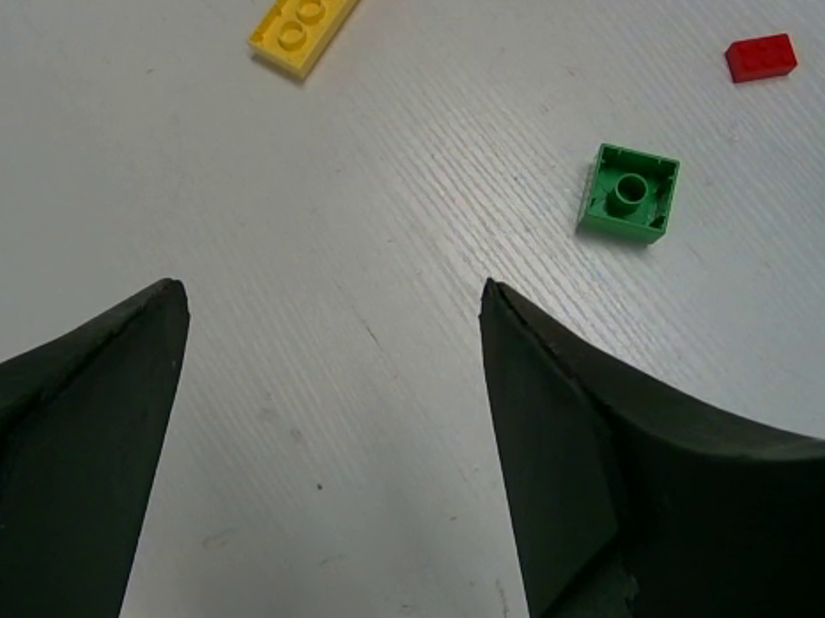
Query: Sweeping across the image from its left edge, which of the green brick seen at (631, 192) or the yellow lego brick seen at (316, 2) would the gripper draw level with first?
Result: the yellow lego brick
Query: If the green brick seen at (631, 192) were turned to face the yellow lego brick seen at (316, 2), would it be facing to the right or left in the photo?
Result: left
